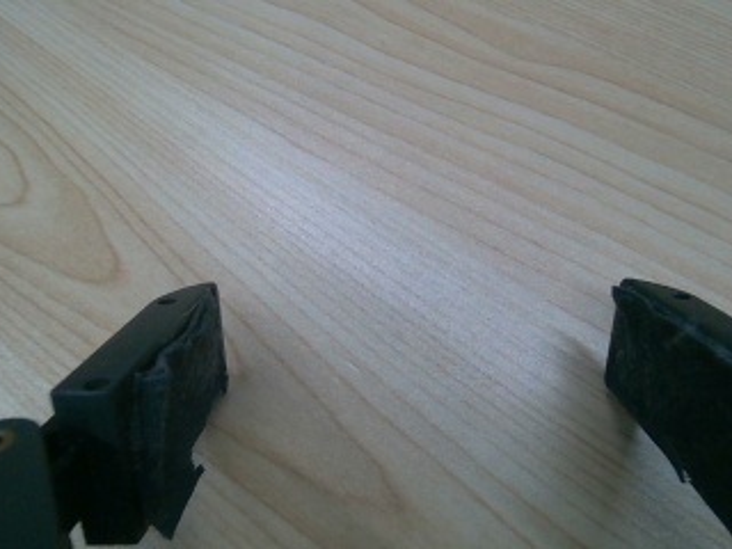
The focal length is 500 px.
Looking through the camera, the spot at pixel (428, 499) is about 9 centimeters away.
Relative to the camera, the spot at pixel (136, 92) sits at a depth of 14 centimeters.
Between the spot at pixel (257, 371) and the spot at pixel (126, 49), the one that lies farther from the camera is the spot at pixel (126, 49).
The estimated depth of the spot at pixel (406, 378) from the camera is 10 centimeters.
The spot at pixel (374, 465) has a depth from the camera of 10 centimeters.
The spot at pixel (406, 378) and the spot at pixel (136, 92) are 11 centimeters apart.
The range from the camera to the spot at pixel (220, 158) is 13 centimeters.
